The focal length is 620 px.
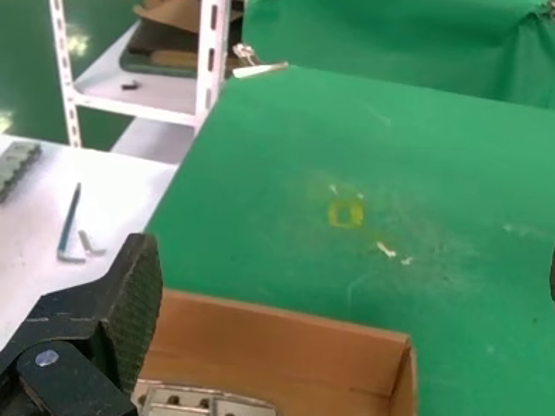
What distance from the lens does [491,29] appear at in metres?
1.258

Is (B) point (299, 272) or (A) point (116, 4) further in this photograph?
(A) point (116, 4)

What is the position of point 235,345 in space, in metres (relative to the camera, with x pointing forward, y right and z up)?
(0.407, -0.027, -0.091)

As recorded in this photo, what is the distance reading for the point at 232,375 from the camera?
41.1 centimetres

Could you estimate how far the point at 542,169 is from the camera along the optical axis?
2.175 feet

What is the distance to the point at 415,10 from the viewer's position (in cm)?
126.2

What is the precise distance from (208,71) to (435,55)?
74.2cm

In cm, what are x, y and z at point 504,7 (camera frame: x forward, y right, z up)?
(122.6, 46.3, 40.7)

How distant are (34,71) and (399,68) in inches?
64.92

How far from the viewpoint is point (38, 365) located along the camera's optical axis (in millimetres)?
107

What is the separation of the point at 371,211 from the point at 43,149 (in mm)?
456

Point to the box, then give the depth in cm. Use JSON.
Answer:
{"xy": [303, 354], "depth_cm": 40.1}

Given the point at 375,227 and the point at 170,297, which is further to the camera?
the point at 375,227

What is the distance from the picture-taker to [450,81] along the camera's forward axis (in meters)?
1.347

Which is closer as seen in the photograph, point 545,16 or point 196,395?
point 196,395

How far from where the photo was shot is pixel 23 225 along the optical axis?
68.3 centimetres

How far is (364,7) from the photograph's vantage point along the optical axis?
1.277 metres

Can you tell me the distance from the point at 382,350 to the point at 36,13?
9.540ft
